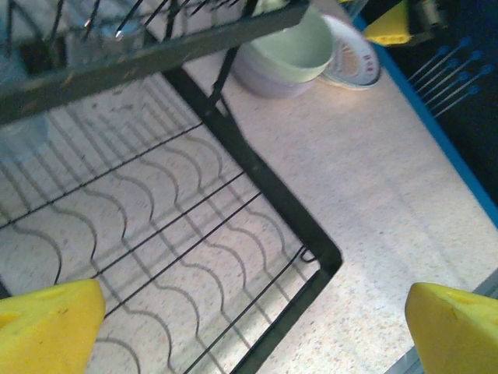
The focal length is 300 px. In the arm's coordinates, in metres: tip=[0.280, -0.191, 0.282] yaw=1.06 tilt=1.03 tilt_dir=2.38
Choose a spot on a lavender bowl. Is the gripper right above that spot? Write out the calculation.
Lavender bowl: pixel (261, 78)
Going straight down, the gripper lands at: (153, 336)
Error right in the picture ≈ 0.094 m
Error up in the picture ≈ 0.354 m
Picture right, in the arm's axes = (cos(yaw), sin(yaw)) = (cos(1.06), sin(1.06)) = (0.489, 0.872)
Picture up, in the arm's axes = (-sin(yaw), cos(yaw)) = (-0.872, 0.489)
Move = error right × picture right + error up × picture up = 0.094 × (0.489, 0.872) + 0.354 × (-0.872, 0.489) = (-0.263, 0.255) m
Target = tip + move = (0.280, -0.191) + (-0.263, 0.255) = (0.017, 0.064) m
Distance to move = √((-0.263)² + 0.255²) = 0.366 m
Lined up (within 0.02 m)? 0.366 ≥ 0.02, so no
